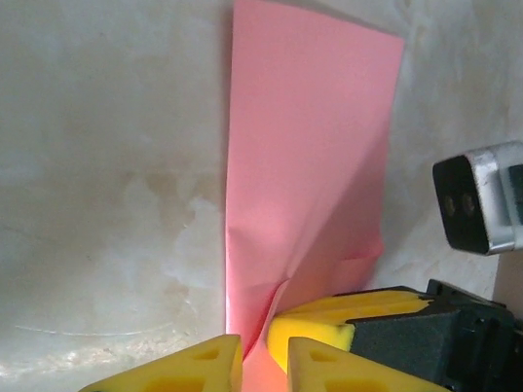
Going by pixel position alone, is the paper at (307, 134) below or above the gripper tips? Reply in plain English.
The paper at (307, 134) appears above the gripper tips in the picture.
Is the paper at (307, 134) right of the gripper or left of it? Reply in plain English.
Horizontally, the paper at (307, 134) is offset from the gripper to the right.
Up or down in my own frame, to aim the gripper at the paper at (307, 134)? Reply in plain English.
In the end effector's frame, the vertical direction toward the paper at (307, 134) is up.
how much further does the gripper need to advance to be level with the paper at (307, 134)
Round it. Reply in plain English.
For the fingertips to be even with the paper at (307, 134), the arm must advance 0.08 metres.
